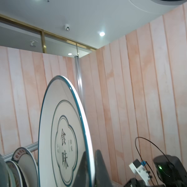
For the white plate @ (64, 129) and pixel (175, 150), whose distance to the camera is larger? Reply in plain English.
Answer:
In terms of distance to the camera, between the white plate @ (64, 129) and pixel (175, 150) the larger belongs to pixel (175, 150).
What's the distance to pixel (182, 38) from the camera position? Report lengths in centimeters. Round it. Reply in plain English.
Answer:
The distance between the lens and pixel (182, 38) is 52 cm.
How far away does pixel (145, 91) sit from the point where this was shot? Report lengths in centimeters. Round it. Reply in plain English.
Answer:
The z-distance from the camera to pixel (145, 91) is 64 cm.
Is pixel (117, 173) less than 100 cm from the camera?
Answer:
yes
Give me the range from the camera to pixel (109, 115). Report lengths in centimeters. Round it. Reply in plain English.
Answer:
Seen from the camera, pixel (109, 115) lies at a depth of 80 cm.
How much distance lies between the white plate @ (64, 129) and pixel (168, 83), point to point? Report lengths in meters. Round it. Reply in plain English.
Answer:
The actual distance between the white plate @ (64, 129) and pixel (168, 83) is close to 0.61 m.
